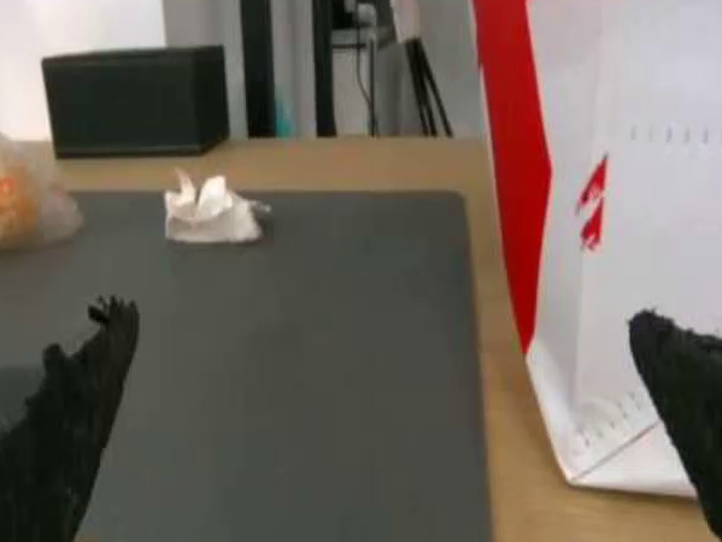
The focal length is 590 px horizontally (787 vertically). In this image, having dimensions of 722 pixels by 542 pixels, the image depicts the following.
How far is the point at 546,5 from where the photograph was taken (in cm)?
21.2

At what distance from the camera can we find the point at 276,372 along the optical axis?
295 mm

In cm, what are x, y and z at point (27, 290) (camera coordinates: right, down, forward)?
(-22.1, 1.0, 37.8)

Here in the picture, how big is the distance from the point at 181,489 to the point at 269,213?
0.290 meters

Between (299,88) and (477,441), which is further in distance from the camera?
(299,88)

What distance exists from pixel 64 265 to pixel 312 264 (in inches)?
7.05

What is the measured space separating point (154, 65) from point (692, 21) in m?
0.645

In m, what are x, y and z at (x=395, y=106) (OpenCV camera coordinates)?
(0.170, -0.607, 2.974)

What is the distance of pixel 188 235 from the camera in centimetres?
44.7

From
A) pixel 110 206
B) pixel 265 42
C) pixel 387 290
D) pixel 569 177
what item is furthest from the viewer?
pixel 265 42

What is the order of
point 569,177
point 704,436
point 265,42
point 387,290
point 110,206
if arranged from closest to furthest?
point 704,436, point 569,177, point 387,290, point 110,206, point 265,42

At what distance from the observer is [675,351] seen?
0.108 metres

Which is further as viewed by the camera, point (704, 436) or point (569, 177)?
point (569, 177)

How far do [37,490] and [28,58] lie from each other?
3.111ft

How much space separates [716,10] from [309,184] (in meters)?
0.427

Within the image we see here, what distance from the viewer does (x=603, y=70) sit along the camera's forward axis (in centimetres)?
19.5

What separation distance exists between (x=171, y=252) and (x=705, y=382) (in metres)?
0.385

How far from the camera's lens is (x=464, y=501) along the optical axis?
8.57 inches

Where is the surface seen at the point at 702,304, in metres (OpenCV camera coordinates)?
(0.108, 0.008, 0.191)

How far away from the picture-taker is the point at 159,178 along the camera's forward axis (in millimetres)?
632

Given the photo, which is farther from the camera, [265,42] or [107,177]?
[265,42]

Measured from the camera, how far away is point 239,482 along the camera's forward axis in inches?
8.97

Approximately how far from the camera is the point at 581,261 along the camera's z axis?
20.6cm
